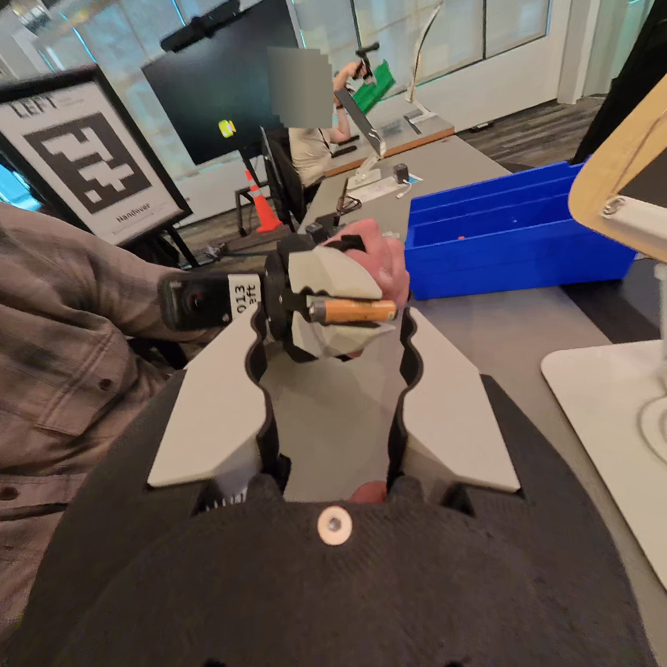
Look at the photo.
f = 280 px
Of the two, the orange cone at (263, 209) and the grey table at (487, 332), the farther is the orange cone.
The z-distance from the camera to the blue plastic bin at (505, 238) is 35.6 cm.
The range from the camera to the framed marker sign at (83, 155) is 57.7 cm.
